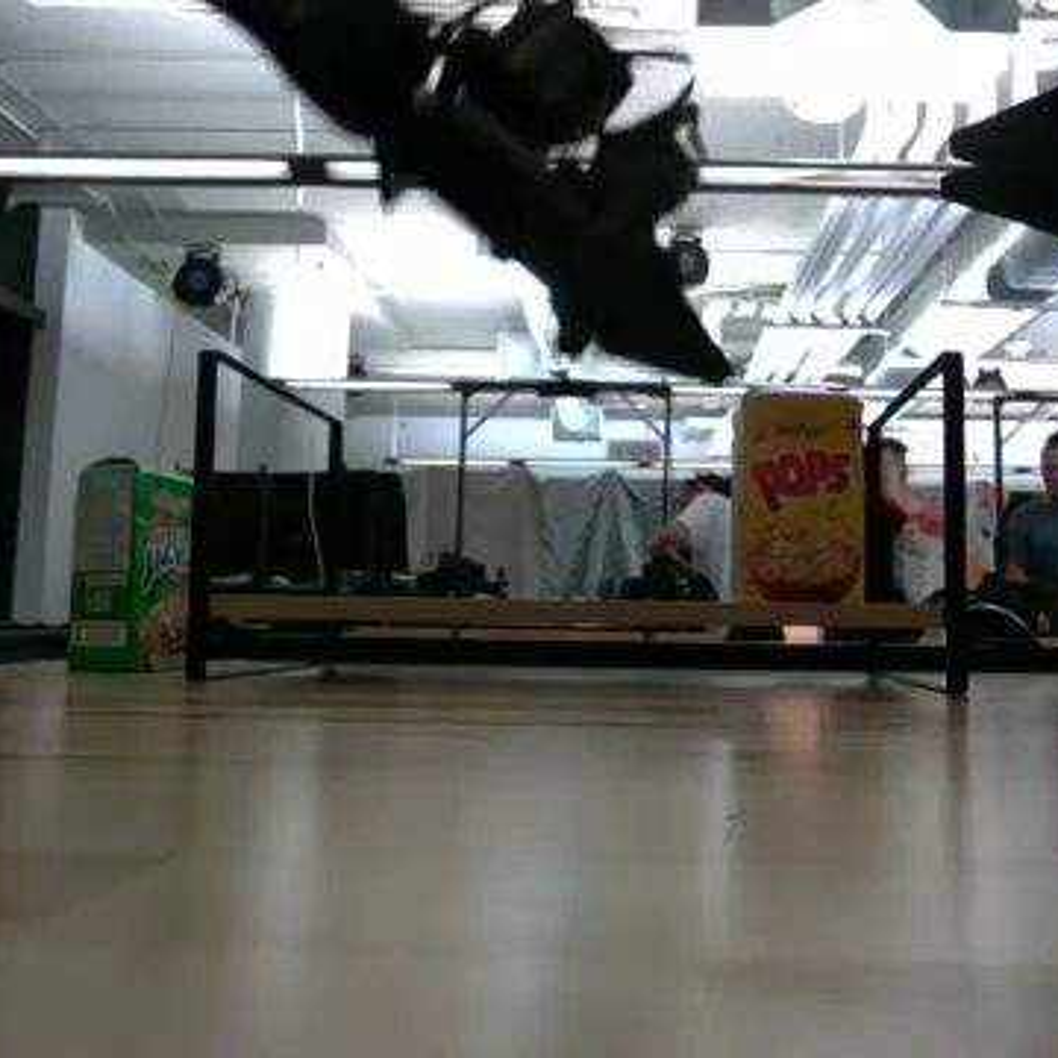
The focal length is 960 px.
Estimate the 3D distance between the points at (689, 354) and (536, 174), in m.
0.124
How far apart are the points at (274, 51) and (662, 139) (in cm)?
20.7
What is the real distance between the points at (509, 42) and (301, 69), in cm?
11.3
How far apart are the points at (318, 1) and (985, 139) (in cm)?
32.8
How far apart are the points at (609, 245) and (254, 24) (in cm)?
22.9
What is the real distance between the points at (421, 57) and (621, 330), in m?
0.169
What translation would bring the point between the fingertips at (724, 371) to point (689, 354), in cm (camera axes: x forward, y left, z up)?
-1.5, 2.1, 0.7
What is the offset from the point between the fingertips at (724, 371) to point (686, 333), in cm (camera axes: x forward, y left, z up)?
-1.7, 2.3, 1.8
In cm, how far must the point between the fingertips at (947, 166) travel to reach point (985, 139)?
3.4
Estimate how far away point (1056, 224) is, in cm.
47.9
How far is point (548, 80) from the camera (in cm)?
51.8
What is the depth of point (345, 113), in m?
0.509
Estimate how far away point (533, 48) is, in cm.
51.9
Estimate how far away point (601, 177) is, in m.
0.510
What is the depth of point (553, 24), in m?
0.525
